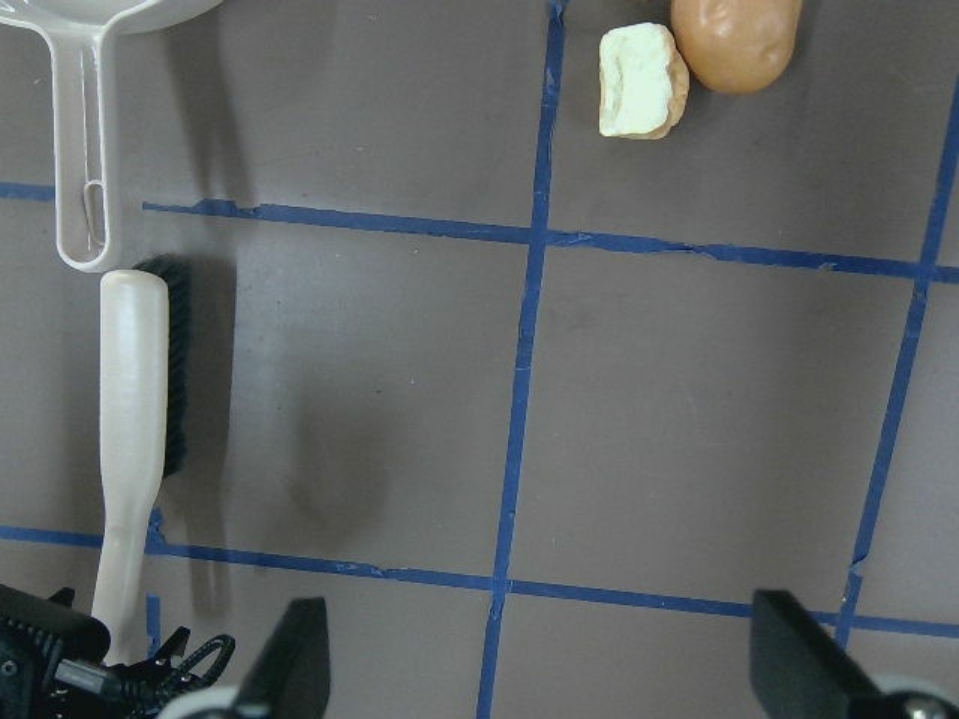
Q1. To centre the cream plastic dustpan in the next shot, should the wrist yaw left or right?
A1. left

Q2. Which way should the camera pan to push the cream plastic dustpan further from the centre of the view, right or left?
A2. right

